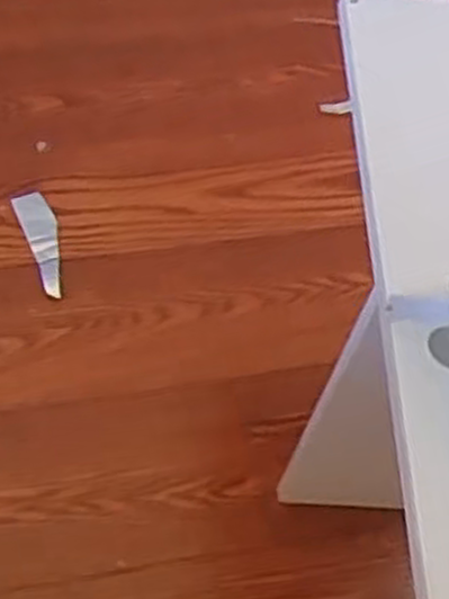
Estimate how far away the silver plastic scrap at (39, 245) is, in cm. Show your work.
Endpoints: (21, 195), (61, 298)
Physical size ≈ 10.6 cm
Apparent size = sqrt((61 - 21)^2 + (298 - 195)^2) = 110 px
Focal length ≈ 890 px
Distance from the camera = focal length * physical size / apparent size = 890 * 10.6 / 110 = 85.8 cm
